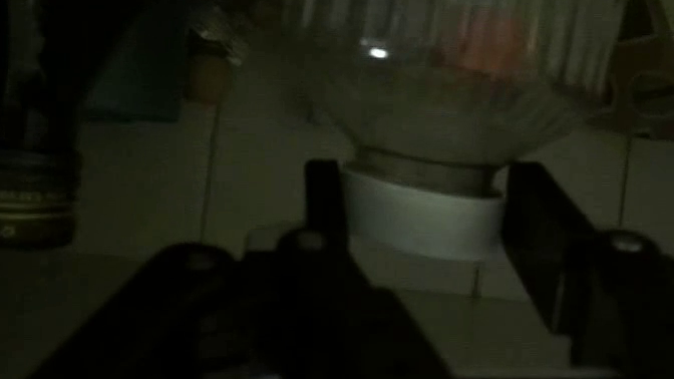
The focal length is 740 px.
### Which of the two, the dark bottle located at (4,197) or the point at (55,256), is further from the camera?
The point at (55,256)

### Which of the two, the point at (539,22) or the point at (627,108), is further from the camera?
The point at (627,108)

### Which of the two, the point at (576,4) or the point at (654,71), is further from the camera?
The point at (654,71)

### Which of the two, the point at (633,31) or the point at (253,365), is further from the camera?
The point at (633,31)

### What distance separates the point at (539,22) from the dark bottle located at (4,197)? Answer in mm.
123 mm

